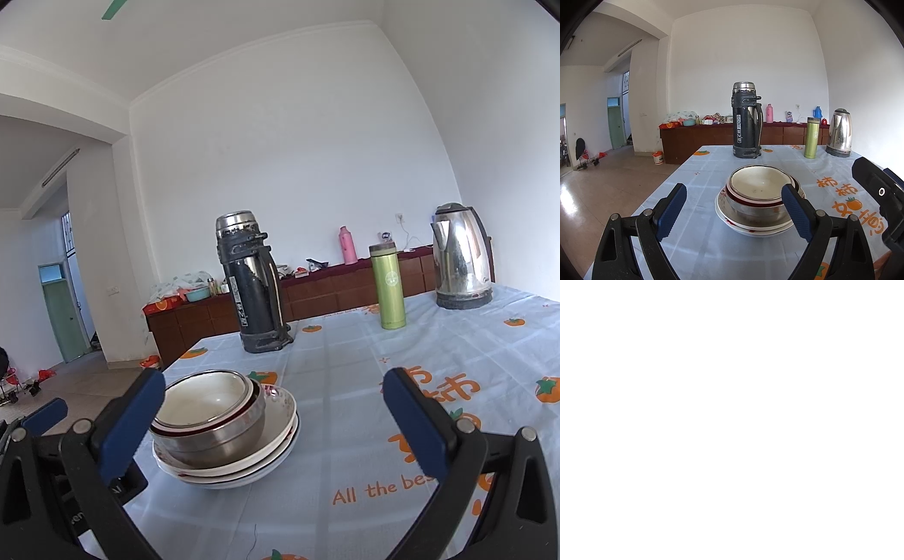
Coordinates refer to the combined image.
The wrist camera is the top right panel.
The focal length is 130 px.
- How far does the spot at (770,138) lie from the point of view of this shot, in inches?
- Approximately 88.1 in.
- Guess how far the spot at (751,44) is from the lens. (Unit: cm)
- Approximately 211.5 cm.
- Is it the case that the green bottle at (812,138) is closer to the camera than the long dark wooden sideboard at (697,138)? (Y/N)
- Y.
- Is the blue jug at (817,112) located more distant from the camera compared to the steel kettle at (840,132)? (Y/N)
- Y.
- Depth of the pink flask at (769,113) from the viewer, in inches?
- Approximately 92.8 in.
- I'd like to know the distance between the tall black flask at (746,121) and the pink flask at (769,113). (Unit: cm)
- Approximately 199.6 cm.
